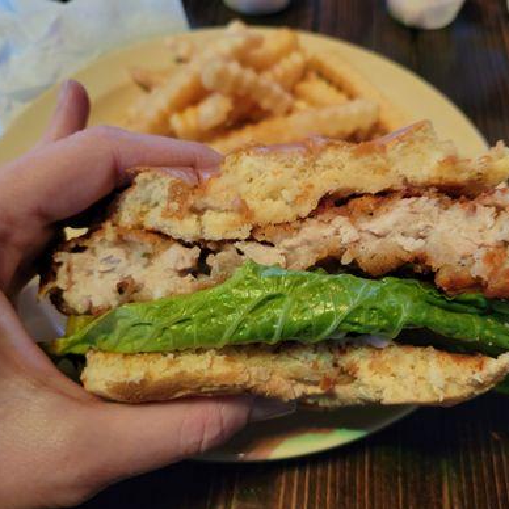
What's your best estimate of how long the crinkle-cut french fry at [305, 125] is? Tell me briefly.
71 mm end to end.
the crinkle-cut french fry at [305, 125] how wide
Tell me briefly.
Maybe 10 mm.
